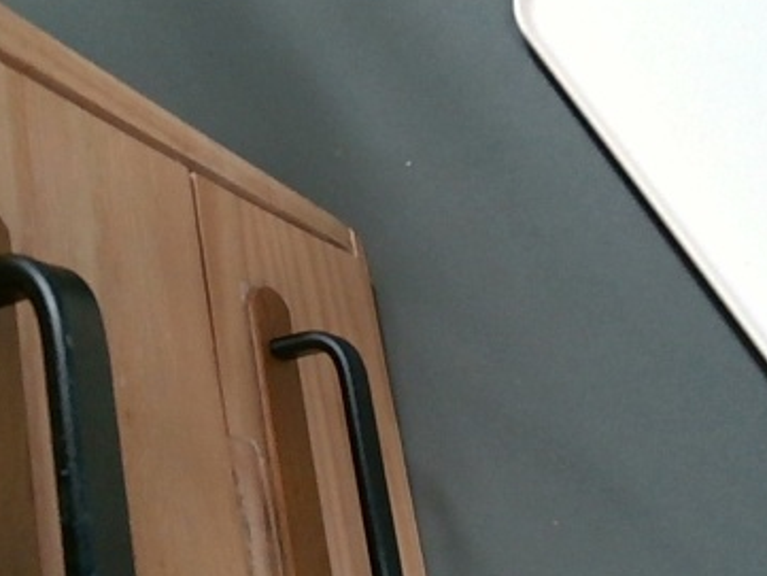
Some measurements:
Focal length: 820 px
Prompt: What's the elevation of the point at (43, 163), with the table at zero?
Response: 10 inches

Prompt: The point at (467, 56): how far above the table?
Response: 0 inches

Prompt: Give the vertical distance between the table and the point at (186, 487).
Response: 8 inches

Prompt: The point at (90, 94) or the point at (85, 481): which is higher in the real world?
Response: The point at (85, 481)

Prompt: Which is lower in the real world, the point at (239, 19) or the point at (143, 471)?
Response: The point at (239, 19)

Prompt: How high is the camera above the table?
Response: 16 inches

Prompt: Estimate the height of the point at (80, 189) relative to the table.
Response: 9 inches

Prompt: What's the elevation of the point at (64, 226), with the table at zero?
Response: 9 inches

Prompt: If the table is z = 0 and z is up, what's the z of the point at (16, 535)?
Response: 11 inches

